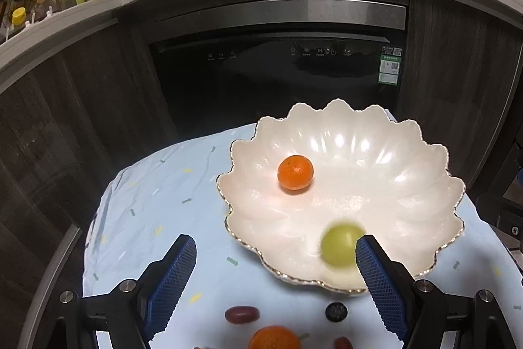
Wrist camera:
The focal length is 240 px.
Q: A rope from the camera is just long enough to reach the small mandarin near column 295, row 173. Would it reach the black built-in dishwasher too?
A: no
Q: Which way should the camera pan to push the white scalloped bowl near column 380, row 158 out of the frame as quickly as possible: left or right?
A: left
